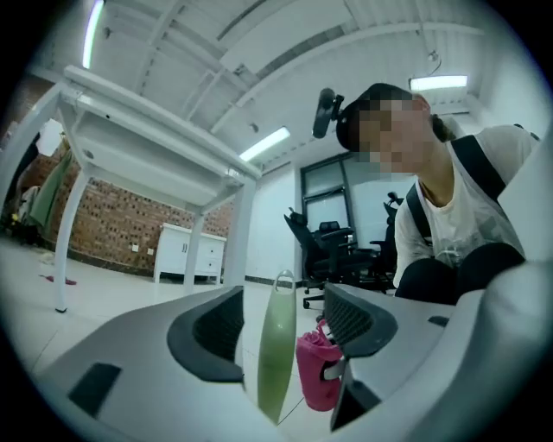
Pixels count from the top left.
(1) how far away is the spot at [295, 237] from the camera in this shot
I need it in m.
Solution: 2.30 m
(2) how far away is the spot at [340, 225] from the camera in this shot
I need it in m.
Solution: 2.17 m
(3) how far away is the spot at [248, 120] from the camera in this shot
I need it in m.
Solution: 2.09 m
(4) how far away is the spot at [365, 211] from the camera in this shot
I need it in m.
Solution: 1.98 m
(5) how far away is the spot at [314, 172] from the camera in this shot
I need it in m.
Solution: 2.91 m
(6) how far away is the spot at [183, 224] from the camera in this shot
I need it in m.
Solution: 1.96 m
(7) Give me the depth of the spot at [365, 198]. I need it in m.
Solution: 2.04 m
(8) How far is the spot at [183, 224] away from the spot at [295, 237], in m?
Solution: 1.99 m
